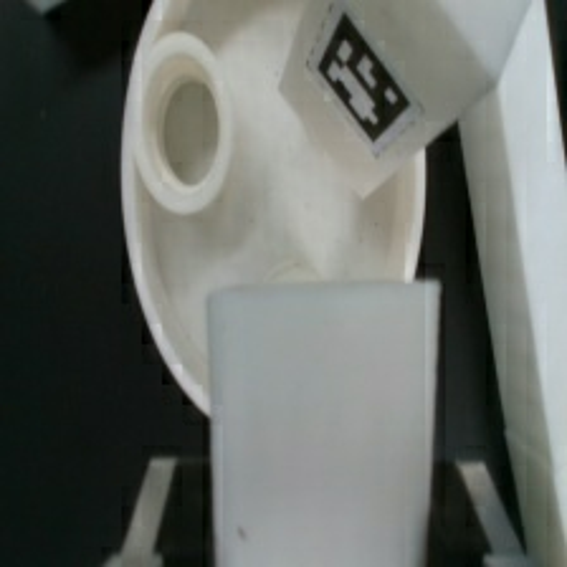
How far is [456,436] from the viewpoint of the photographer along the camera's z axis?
6.82 inches

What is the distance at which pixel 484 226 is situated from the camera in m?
0.156

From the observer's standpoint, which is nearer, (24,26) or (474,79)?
(474,79)

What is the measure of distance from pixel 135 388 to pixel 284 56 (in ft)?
0.314

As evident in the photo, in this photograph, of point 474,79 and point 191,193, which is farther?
point 191,193

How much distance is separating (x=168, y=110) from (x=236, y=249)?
0.039 metres

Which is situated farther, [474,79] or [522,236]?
[522,236]

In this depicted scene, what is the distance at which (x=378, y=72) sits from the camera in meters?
0.096

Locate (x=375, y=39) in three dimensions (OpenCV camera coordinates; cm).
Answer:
(2.0, -3.0, 9.0)

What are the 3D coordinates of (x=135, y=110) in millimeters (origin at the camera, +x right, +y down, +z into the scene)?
(-49, -30, 129)

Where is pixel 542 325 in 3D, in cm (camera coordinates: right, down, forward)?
(8.9, 0.9, 14.0)

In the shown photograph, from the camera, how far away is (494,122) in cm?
13.9

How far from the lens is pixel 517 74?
0.135 m

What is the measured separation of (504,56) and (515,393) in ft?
0.361

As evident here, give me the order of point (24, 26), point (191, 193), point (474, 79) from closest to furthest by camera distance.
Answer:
point (474, 79)
point (191, 193)
point (24, 26)

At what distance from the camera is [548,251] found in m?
0.139

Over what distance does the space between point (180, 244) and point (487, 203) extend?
0.116 m

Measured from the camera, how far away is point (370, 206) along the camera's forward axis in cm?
15.9

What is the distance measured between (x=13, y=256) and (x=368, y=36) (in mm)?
145

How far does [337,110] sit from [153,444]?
0.107 meters

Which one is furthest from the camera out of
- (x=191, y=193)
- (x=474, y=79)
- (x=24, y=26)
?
(x=24, y=26)

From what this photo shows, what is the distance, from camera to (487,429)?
0.174 m

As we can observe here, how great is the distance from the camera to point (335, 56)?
0.342ft
